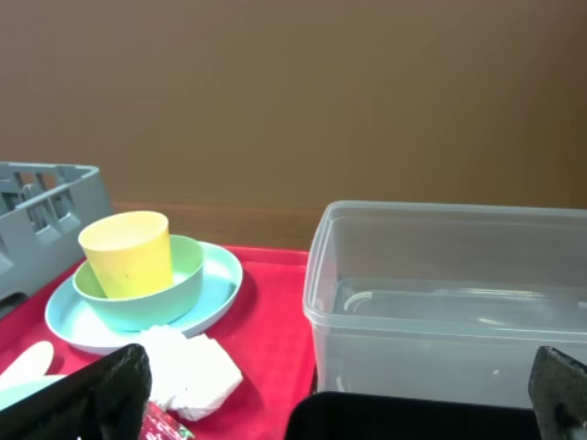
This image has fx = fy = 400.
Forward gap along the approach axis between gripper tips and the bowl at (x=154, y=309)?

approx. 207 mm

How much further along its pointing direction must the tool tip go to reach the level of the cup at (x=125, y=240)?

approx. 242 mm

How far is the plate at (x=72, y=322) laterally from where the fingertips are?

left by 250 mm

Are the gripper fingertips closer than 600 mm to the red serving tray at (x=261, y=331)? Write 1 for yes and 0 for no.

1

can u tell if the cup at (x=125, y=240) is left or right of gripper

left

From where this photo was taken, how far away is the plate at (x=72, y=322)?

approx. 366 mm

